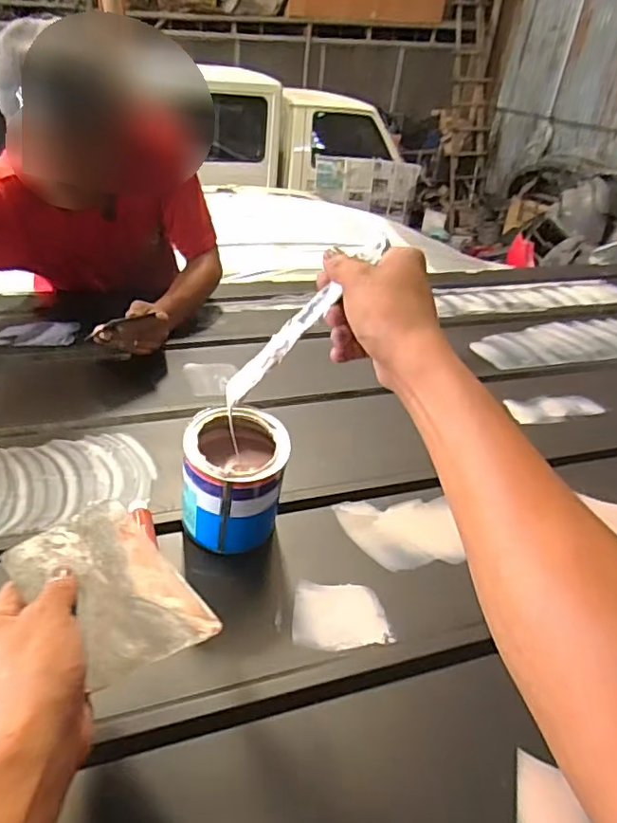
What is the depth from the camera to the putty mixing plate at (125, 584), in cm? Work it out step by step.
Opposite edges: (59, 522), (157, 661)
Actual span across the line of sight ≈ 11.9 cm
Span in the image = √((157 - 59)² + (661 - 522)²) = 170 px
Focal length ≈ 570 px
Depth = focal length × actual span / span in the image = 570 × 11.9 / 170 = 39.9 cm
